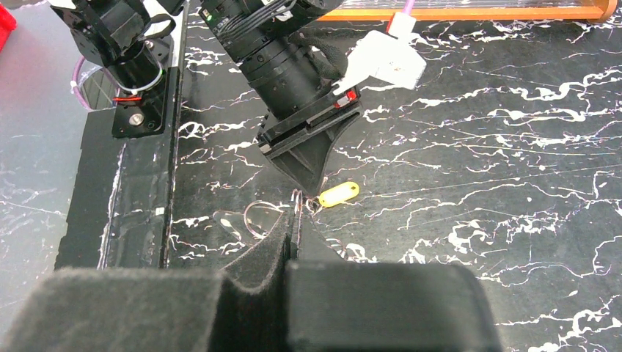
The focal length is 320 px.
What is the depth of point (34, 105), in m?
0.47
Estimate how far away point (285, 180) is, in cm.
38.7
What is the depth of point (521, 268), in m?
0.33
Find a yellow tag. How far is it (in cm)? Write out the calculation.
Pixel: (342, 192)
Endpoints: (319, 202), (358, 186)
Size in the image = sqrt((358 - 319)^2 + (202 - 186)^2) = 42 px
Physical size ≈ 5.0 cm
Distance from the camera = focal length * physical size / size in the image = 320 * 5.0 / 42 = 38.1 cm
